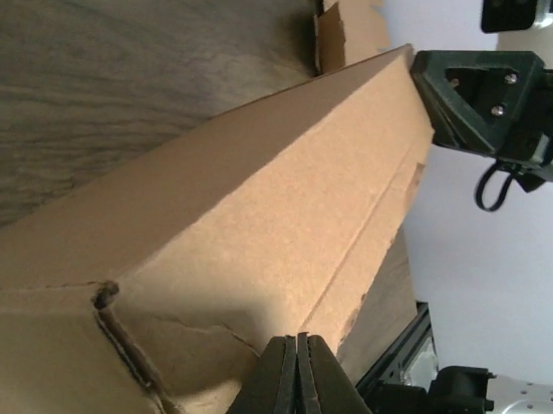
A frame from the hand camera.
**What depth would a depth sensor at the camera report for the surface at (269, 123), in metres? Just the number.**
0.173

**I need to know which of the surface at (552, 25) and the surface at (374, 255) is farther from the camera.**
surface at (552, 25)

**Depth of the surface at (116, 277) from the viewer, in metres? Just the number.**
0.072

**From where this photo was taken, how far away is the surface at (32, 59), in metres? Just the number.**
0.241

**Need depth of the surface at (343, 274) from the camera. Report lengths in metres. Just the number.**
0.131

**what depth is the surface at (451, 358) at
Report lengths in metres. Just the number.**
0.770

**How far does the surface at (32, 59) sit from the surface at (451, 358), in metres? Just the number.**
0.827

